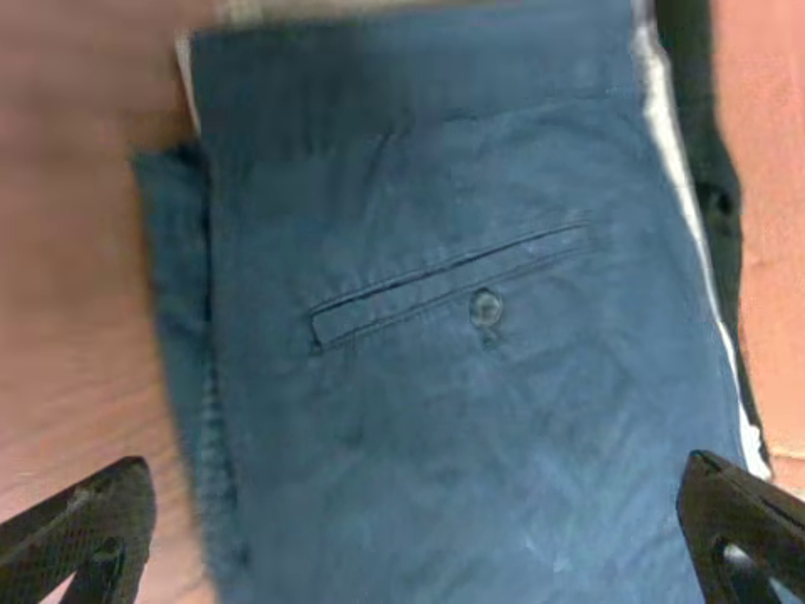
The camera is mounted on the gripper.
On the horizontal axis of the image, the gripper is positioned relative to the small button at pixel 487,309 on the left.
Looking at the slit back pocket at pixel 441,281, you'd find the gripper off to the left in this shot.
